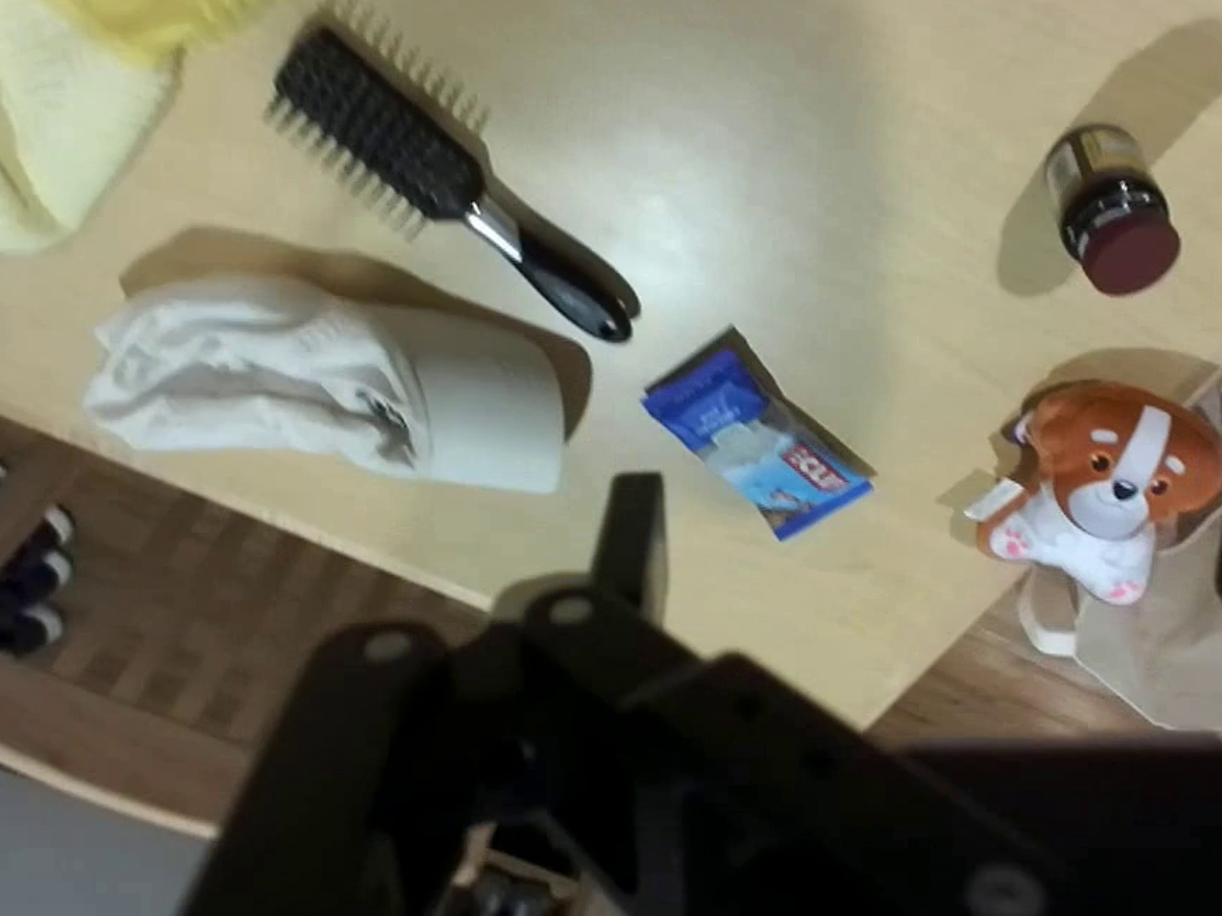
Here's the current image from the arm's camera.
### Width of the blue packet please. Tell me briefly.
Somewhere near 6.0 centimeters.

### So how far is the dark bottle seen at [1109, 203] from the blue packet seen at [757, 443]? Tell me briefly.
About 25.2 centimeters, straight-line.

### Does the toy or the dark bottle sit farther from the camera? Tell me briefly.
The toy.

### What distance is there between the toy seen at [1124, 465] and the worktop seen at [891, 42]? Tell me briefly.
Around 25.1 centimeters.

